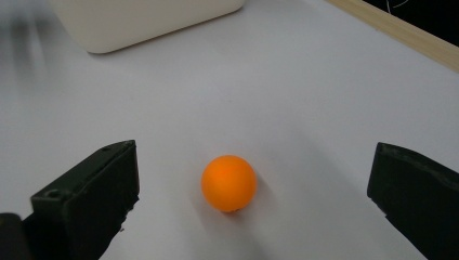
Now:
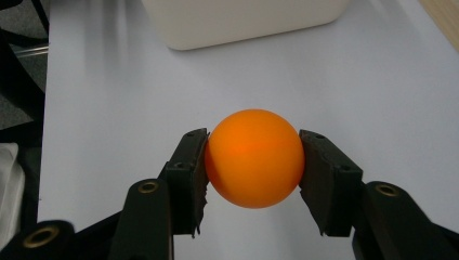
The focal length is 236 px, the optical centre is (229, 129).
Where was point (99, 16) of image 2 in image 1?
[7, 45]
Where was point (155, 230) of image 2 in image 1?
on the gripper
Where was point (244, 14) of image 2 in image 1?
[155, 1]
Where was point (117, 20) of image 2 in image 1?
[29, 44]
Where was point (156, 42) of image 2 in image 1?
[76, 53]
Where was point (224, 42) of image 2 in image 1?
[146, 37]
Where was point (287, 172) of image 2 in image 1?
moved
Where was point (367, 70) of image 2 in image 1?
[281, 33]
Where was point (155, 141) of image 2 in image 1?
[88, 133]
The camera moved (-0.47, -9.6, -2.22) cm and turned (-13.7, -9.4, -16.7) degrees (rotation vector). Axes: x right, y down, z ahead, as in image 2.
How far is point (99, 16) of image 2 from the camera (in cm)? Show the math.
In image 1: (7, 45)
Lens distortion: small
Without the rotation = (7, 45) rotated by (13.7, 9.4, 16.7) degrees = (85, -69)
Parallax in y = -69 − 16 = -85 px
Pixels from centre = -69 − 129 = -198 px
Depth = (focal length × move down − pixels from centre × move ahead) ÷ parallax = (236 × (-9.6) − (-198) × (-2.22)) ÷ (-85) = (-2265.6 − 439.56) ÷ (-85) = -2705.16 ÷ (-85) = 31.8 cm
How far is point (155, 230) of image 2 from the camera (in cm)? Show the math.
In image 1: it moves with the camera, so can't triangulate
Depth by eye ≈ 4.9 cm
